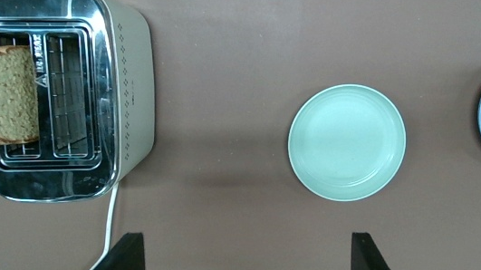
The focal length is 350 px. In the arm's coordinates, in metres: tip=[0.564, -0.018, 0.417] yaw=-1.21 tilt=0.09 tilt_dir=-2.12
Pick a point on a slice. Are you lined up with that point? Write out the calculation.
Slice: at (7, 87)
Going straight down, the gripper lands at: (251, 105)
Offset right in the image: about -0.256 m
Offset up in the image: about 0.056 m
Image right, in the arm's axes = (cos(yaw), sin(yaw)) = (cos(-1.21), sin(-1.21)) = (0.353, -0.936)
Image up, in the arm's axes = (-sin(yaw), cos(yaw)) = (0.936, 0.353)
Move = offset right * image right + offset up * image up = -0.256 * (0.353, -0.936) + 0.056 * (0.936, 0.353) = (-0.038, 0.259) m
Goal = tip + move = (0.564, -0.018) + (-0.038, 0.259) = (0.526, 0.241) m
Length of the move = sqrt((-0.038)^2 + 0.259^2) = 0.262 m
Lined up (within 0.02 m)? 0.262 >= 0.02, so no
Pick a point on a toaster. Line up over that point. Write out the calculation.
Toaster: at (90, 43)
Going straight down, the gripper lands at: (251, 105)
Offset right in the image: about -0.173 m
Offset up in the image: about 0.100 m
Image right, in the arm's axes = (cos(yaw), sin(yaw)) = (cos(-1.21), sin(-1.21)) = (0.353, -0.936)
Image up, in the arm's axes = (-sin(yaw), cos(yaw)) = (0.936, 0.353)
Move = offset right * image right + offset up * image up = -0.173 * (0.353, -0.936) + 0.100 * (0.936, 0.353) = (0.033, 0.197) m
Goal = tip + move = (0.564, -0.018) + (0.033, 0.197) = (0.597, 0.179) m
Length of the move = sqrt(0.033^2 + 0.197^2) = 0.200 m
Lined up before moving (within 0.02 m)? 0.200 >= 0.02, so no
